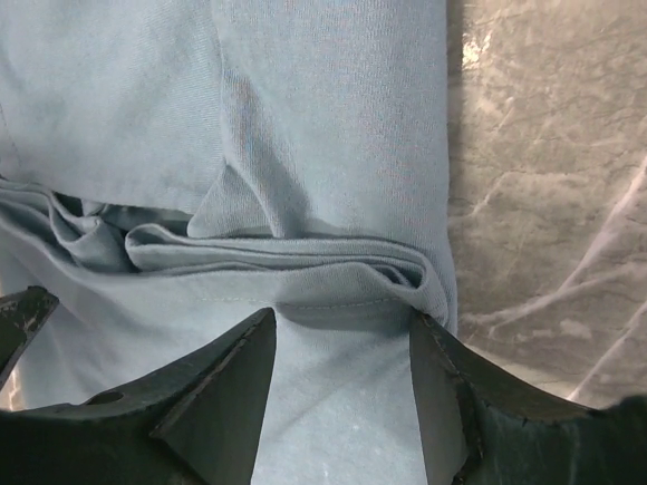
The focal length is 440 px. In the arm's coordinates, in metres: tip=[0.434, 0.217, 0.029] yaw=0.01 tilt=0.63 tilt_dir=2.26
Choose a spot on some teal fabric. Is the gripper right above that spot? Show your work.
Teal fabric: pixel (208, 162)
Where the gripper would land: (347, 313)
Offset right in the image ≈ -0.055 m
Offset up in the image ≈ 0.049 m
Image right, in the arm's axes = (cos(yaw), sin(yaw)) = (cos(0.01), sin(0.01)) = (1.000, 0.010)
Image up, in the arm's axes = (-sin(yaw), cos(yaw)) = (-0.010, 1.000)
Move = offset right · image right + offset up · image up = -0.055 · (1.000, 0.010) + 0.049 · (-0.010, 1.000) = (-0.055, 0.048) m
Target = tip + move = (0.434, 0.217) + (-0.055, 0.048) = (0.379, 0.265) m
Distance to move = √((-0.055)² + 0.048²) = 0.073 m
Lined up (within 0.02 m)? 0.073 ≥ 0.02, so no
